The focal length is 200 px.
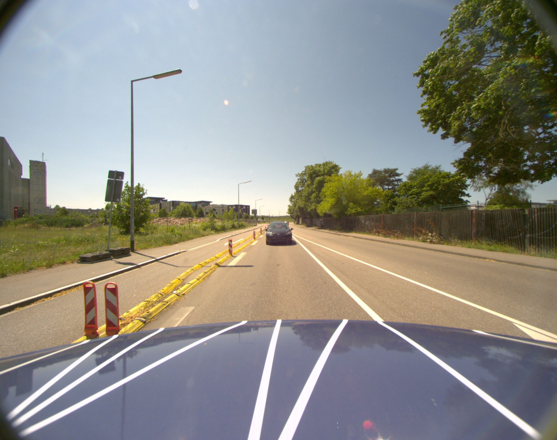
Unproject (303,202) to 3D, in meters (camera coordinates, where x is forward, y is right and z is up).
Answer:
(36.13, 4.40, 3.54)

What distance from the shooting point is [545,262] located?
7.22 metres

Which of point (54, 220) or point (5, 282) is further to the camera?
point (54, 220)

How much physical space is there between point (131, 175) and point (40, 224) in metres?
55.1

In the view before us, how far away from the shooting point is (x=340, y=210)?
84.6ft

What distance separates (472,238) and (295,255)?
9848 millimetres

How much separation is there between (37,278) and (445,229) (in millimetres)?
18400

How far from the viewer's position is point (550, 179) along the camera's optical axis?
13022 millimetres

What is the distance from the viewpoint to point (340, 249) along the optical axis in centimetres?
1090

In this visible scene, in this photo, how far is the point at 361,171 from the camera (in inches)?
1152

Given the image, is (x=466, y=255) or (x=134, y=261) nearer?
(x=134, y=261)

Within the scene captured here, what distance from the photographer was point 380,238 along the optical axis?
56.1ft

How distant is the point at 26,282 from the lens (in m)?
5.22

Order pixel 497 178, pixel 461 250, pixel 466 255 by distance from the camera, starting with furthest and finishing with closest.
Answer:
pixel 497 178, pixel 461 250, pixel 466 255

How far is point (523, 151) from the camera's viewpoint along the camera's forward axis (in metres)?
14.6

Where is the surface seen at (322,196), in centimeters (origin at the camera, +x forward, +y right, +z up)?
(3149, 698, 415)

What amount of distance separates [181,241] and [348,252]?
11683 mm

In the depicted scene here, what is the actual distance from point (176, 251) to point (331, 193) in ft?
67.8

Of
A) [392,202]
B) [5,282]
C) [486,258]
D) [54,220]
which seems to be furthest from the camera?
[392,202]

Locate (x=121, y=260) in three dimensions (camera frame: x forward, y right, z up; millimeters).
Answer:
(8132, -6564, -1598)

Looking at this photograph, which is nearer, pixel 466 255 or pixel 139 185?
pixel 466 255

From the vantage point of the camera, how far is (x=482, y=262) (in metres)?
7.86

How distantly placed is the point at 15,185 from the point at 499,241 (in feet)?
350
